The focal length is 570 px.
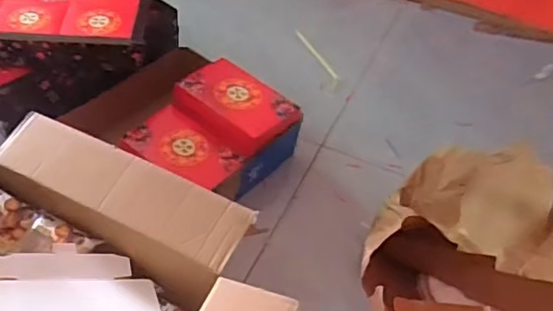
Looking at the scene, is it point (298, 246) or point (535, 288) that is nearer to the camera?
point (535, 288)

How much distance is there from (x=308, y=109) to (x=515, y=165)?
0.410 m

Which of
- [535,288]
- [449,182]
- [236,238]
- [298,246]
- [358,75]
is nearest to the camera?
[236,238]

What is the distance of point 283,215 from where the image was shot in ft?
3.523

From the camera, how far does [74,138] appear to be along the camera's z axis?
814 mm

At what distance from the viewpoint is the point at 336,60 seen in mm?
1448

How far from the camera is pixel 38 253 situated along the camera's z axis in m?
0.709

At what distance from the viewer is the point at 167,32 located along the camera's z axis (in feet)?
4.039

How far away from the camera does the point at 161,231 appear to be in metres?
0.734

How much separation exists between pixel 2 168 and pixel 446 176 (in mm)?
787

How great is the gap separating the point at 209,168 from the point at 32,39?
0.386 meters

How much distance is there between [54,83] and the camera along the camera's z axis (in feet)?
3.504

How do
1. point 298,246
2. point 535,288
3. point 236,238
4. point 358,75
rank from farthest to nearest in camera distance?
point 358,75
point 298,246
point 535,288
point 236,238

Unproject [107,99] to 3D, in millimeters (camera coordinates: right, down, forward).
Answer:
(-384, -129, 1275)

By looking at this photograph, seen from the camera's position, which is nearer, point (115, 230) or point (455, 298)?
point (115, 230)

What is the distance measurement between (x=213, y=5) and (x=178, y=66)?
305mm

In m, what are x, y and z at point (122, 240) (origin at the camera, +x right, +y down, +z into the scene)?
(-0.209, 0.115, 0.750)

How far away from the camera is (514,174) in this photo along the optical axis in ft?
3.877

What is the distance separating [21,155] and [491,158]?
0.891 metres

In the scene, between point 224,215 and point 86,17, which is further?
point 86,17

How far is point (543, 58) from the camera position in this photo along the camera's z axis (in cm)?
149.3

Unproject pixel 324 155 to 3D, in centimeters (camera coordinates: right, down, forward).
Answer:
(9.1, 0.3, 121.4)

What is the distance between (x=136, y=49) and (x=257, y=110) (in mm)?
239
